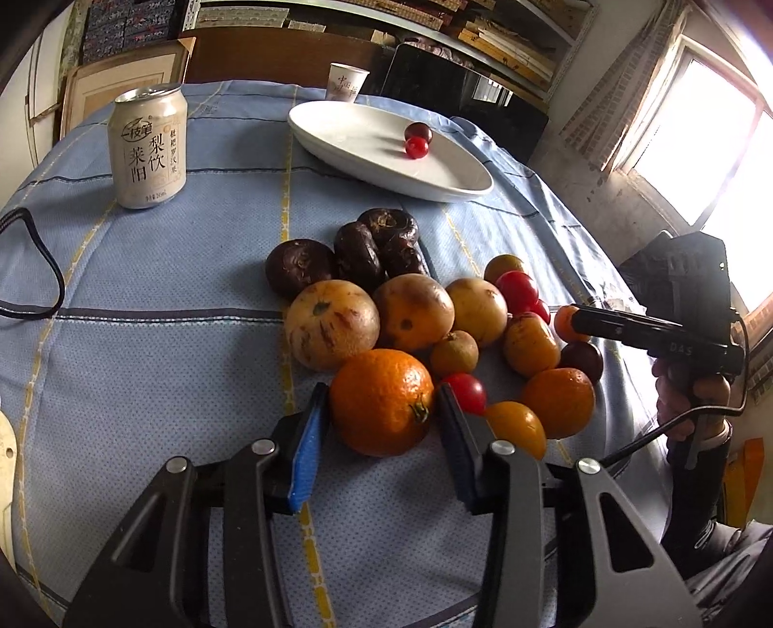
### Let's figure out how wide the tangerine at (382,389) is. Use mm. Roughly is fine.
About 38 mm

